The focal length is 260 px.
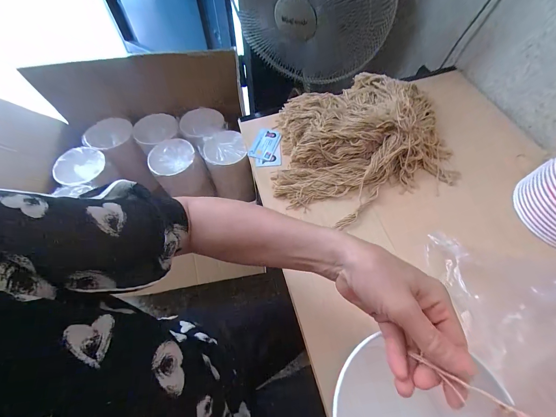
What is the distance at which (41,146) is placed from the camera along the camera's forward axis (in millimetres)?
926

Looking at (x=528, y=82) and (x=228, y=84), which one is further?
(x=228, y=84)

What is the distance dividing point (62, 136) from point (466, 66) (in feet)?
4.321

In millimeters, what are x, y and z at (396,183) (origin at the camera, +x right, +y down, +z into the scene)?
(237, -50, 514)

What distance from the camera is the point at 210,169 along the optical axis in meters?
0.967

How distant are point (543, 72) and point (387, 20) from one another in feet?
1.154

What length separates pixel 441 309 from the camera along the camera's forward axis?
0.717 feet

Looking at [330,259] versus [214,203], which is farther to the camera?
[214,203]

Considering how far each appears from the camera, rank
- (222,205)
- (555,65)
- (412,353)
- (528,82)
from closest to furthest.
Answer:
(412,353), (222,205), (555,65), (528,82)

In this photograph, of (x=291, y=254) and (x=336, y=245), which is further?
(x=291, y=254)

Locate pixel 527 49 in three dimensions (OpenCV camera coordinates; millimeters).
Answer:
(528, -337, 546)

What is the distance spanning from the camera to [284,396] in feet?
1.430

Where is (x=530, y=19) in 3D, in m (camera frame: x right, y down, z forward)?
(0.514, -0.384, 0.526)

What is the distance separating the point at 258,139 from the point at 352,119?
211mm

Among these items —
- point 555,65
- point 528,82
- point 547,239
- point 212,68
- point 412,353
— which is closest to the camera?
point 412,353

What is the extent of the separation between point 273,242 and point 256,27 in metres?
0.725

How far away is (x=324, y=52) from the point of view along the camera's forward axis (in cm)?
79.7

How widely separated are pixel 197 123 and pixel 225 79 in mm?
208

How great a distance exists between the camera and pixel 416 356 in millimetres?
225

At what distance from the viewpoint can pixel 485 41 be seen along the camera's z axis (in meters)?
0.618

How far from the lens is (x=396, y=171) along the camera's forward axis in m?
0.515

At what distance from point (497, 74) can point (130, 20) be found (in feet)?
4.931

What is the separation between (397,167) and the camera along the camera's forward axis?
515mm
